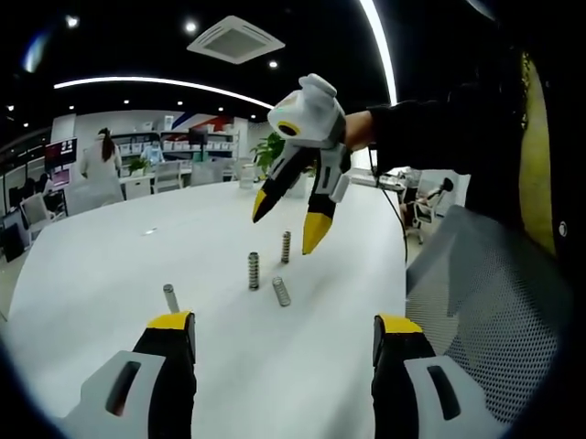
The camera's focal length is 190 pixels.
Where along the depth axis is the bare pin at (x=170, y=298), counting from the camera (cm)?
16.6
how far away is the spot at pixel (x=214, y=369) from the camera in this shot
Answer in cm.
13.9
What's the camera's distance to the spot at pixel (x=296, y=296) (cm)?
26.4
